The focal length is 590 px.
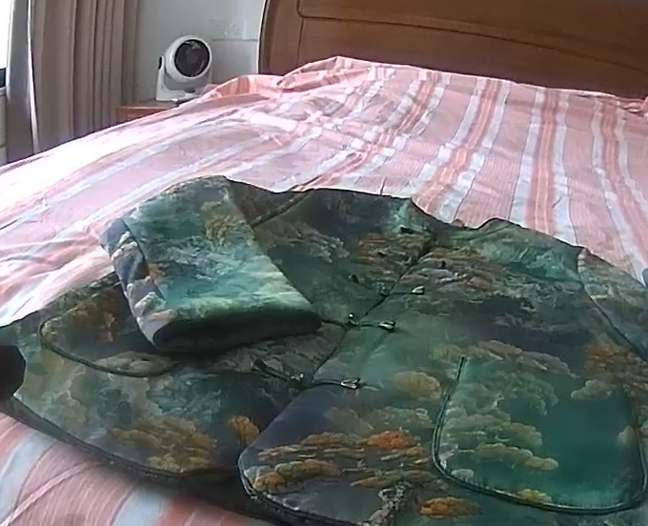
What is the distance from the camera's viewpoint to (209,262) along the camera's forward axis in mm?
553

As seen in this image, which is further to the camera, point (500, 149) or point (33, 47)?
point (33, 47)

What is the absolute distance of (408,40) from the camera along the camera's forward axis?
198.1cm

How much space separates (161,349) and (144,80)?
2465mm

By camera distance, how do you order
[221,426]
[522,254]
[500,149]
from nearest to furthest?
[221,426] < [522,254] < [500,149]

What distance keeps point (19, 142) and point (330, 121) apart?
141.7 centimetres

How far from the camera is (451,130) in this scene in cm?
155.6

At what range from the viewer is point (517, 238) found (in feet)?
2.361

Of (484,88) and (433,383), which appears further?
(484,88)

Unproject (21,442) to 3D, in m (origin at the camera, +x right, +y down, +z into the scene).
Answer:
(-0.221, 0.111, 0.363)

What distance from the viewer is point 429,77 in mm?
1797

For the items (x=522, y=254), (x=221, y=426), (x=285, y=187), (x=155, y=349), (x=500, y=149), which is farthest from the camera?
(x=500, y=149)

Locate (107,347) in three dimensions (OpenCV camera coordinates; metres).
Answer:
(-0.171, 0.057, 0.434)

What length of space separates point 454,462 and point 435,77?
1.660m

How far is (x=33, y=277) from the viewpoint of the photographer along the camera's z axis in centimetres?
62.0

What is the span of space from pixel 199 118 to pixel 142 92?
50.37 inches

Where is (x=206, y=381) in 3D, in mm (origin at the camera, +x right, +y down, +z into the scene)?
(-82, 78, 393)

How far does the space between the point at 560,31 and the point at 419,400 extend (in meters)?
1.822

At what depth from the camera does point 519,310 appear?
0.528m

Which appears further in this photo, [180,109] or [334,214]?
[180,109]

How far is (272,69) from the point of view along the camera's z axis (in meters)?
2.206

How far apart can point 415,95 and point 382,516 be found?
5.204 feet

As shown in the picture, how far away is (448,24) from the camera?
6.307ft
